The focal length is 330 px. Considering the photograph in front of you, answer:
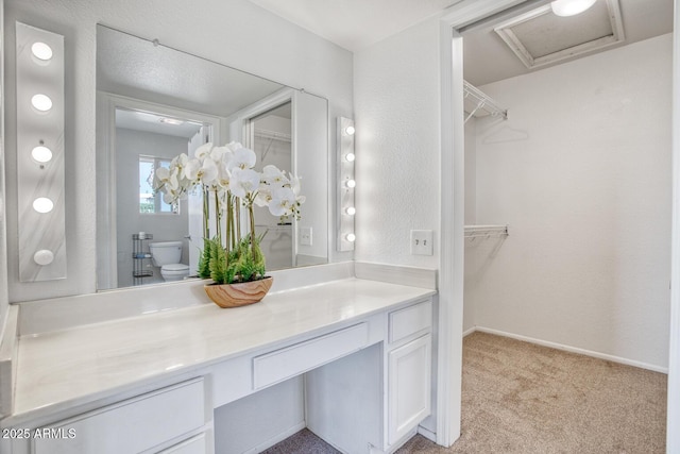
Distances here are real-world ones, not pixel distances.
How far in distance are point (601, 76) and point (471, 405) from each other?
2.59 m

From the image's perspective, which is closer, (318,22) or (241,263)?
(241,263)

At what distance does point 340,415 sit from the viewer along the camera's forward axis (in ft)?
5.28

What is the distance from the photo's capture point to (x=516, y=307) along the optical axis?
3035mm

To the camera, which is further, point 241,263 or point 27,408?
point 241,263

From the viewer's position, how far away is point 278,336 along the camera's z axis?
1025mm

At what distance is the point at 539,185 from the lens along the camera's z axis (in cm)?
287

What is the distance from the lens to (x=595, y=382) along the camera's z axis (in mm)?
2242

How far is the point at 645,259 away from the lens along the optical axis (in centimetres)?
240

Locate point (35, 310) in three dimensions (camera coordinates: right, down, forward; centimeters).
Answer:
(-94, 26, 103)

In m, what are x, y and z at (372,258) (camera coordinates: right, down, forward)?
(0.19, 0.19, 1.97)

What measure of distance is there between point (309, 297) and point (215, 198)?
617mm

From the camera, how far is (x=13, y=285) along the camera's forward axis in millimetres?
1009

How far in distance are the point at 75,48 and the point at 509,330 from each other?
138 inches

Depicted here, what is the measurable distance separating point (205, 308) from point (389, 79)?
151 centimetres

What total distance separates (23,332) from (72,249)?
27cm

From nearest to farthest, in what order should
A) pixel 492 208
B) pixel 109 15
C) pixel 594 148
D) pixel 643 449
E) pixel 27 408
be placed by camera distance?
pixel 27 408, pixel 109 15, pixel 643 449, pixel 594 148, pixel 492 208

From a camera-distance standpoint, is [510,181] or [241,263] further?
[510,181]

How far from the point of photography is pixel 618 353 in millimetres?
2531

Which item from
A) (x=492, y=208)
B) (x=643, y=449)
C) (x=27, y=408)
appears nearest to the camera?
(x=27, y=408)

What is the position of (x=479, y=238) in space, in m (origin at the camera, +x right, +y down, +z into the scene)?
(1.32, 0.11, 3.17)

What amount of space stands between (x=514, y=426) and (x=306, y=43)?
2327 mm

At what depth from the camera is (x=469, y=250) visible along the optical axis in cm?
318
